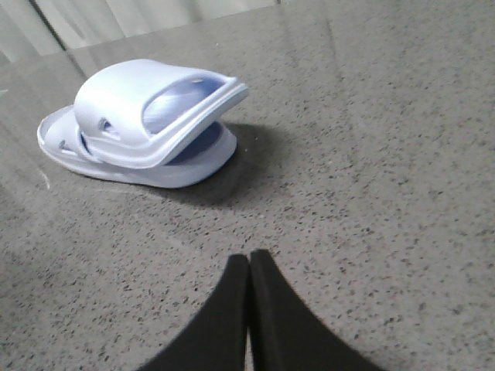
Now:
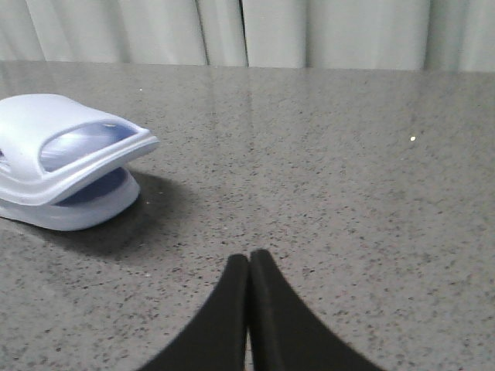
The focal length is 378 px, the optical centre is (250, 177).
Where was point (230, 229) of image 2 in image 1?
[336, 162]
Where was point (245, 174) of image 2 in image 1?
[341, 105]
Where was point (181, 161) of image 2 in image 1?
[271, 104]
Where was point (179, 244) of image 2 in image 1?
[286, 184]
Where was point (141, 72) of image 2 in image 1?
[214, 26]
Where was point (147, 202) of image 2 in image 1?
[245, 150]
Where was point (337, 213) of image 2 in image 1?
[458, 127]
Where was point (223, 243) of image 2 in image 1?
[330, 177]
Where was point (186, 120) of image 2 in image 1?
[268, 63]
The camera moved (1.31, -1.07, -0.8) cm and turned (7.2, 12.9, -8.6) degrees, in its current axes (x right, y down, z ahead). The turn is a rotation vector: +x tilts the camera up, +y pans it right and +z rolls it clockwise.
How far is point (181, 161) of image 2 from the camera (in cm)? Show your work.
In image 1: (271, 104)
Lens distortion: small
With the camera's turn undone = (271, 104) rotated by (-7.2, -12.9, 8.6) degrees = (193, 149)
Parallax in x = 193 − 181 = 12 px
Pixels from centre = 193 − 250 = -57 px
Depth = (focal length × move right − pixels from centre × move ahead) ÷ parallax = (378 × 1.31 − (-57) × (-0.8)) ÷ 12 = (495.18 − 45.6) ÷ 12 = 449.58 ÷ 12 = 37.5 cm
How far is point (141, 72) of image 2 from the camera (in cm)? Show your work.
In image 1: (214, 26)
Lens distortion: small
With the camera's turn undone = (214, 26) rotated by (-7.2, -12.9, 8.6) degrees = (148, 64)
Parallax in y = 64 − 72 = -8 px, too small to triangulate
Estimated depth ≈ 65.2 cm
